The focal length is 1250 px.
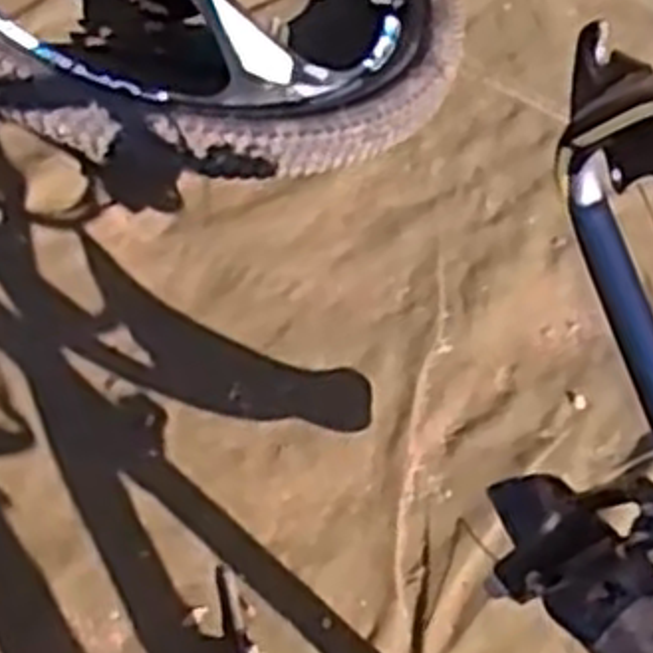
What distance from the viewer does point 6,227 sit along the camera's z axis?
102.5 centimetres

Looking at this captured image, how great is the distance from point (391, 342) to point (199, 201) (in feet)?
0.68

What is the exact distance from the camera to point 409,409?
3.134ft

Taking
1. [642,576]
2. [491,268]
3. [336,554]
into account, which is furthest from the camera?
[491,268]

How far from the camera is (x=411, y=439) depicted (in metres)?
0.94

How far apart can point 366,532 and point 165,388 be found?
0.629 feet

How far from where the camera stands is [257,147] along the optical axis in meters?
0.95

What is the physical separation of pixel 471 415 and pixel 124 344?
27.5 centimetres

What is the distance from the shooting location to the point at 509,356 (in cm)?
98.8

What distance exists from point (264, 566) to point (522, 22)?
602 mm

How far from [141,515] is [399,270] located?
0.960ft

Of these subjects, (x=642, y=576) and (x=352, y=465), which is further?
(x=352, y=465)

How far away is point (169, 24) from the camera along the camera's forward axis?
1.14 meters

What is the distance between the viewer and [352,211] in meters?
1.06

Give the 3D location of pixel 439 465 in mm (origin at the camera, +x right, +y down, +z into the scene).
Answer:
(85, 104, 931)

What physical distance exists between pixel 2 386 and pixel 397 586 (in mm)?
330

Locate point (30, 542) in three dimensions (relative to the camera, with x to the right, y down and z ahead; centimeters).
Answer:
(-20.9, 15.3, 88.6)

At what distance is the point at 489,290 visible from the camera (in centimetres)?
102.2

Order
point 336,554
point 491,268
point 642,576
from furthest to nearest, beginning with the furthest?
point 491,268 > point 336,554 > point 642,576

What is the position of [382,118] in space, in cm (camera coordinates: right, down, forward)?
(4.5, -16.6, 99.9)

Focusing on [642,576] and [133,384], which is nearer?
[642,576]

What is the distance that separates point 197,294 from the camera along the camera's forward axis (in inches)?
39.70
